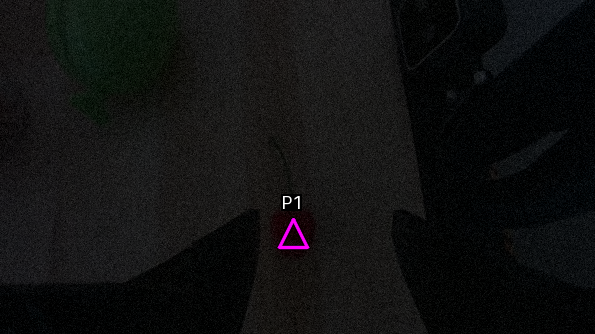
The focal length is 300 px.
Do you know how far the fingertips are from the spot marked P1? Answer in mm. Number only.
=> 36
